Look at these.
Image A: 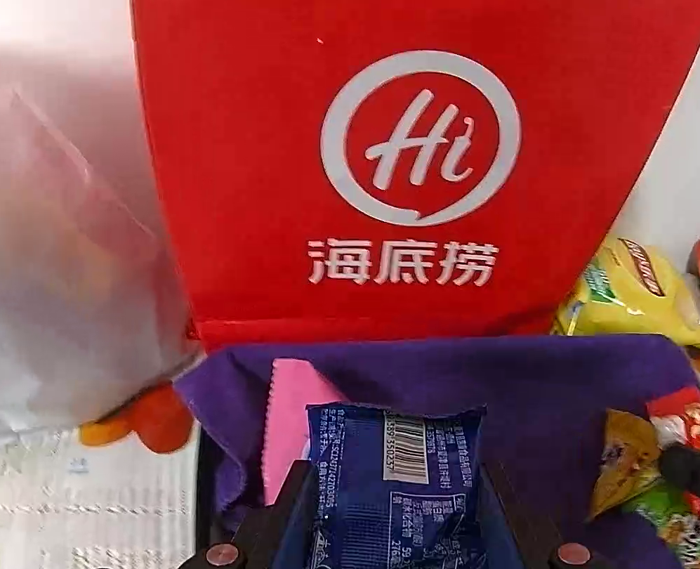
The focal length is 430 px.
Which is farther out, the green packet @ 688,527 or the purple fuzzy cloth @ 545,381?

the purple fuzzy cloth

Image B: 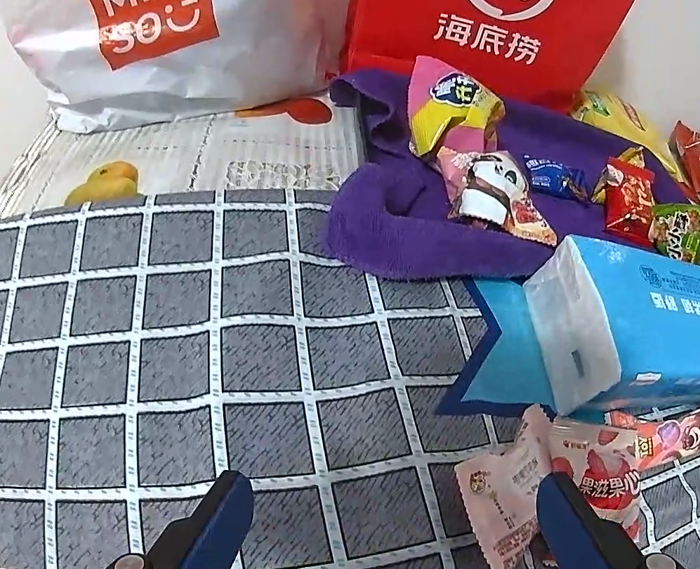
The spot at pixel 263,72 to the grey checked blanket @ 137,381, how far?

10.0 inches

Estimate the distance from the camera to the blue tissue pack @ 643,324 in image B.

6.9 inches

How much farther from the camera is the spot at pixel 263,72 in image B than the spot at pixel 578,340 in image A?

2.3 inches

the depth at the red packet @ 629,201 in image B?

11.5 inches

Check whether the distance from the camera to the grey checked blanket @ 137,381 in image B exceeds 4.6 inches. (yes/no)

yes

